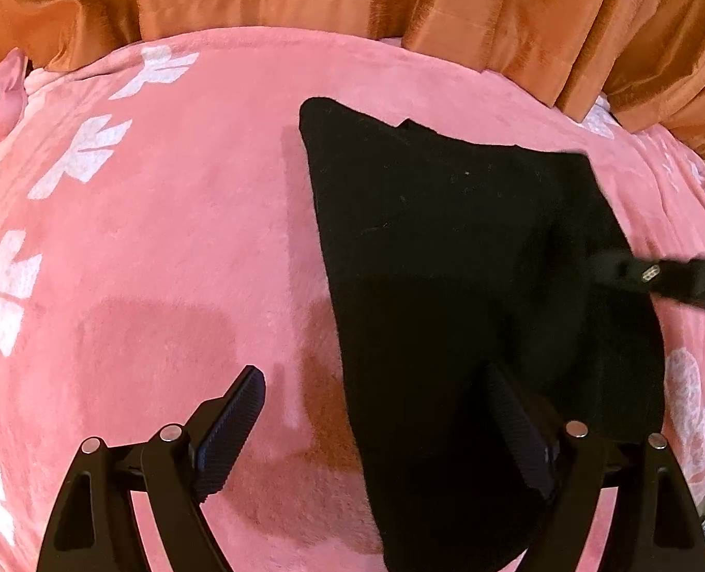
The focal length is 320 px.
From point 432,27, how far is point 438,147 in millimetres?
225

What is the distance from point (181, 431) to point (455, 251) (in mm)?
126

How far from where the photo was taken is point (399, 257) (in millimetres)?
132

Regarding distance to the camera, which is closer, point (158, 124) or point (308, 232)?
point (308, 232)

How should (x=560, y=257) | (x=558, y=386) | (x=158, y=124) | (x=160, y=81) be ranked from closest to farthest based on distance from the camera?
(x=558, y=386), (x=560, y=257), (x=158, y=124), (x=160, y=81)

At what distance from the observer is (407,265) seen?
5.15 inches

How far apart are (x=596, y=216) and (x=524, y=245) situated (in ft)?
0.28

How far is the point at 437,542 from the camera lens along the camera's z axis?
0.09 meters

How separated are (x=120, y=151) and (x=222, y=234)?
0.14 m

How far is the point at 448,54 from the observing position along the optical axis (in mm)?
304

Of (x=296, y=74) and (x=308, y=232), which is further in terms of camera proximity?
(x=296, y=74)

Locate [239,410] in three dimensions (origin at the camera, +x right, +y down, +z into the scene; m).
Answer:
(-0.035, 0.038, 0.089)

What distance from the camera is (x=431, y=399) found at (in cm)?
11.1

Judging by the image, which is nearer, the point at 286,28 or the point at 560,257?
the point at 560,257

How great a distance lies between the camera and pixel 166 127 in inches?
8.08

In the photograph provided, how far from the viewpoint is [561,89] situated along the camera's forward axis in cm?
28.6

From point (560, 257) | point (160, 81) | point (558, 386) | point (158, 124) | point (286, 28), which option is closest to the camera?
point (558, 386)

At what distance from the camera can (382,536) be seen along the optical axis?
4.00 inches

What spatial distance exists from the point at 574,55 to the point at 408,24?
215mm

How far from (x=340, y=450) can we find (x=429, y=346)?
0.06m

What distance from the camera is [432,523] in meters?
0.10

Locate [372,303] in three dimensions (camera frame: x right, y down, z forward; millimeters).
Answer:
(8, 7, 125)

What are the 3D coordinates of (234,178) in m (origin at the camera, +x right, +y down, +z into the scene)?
(-0.075, -0.068, 0.184)
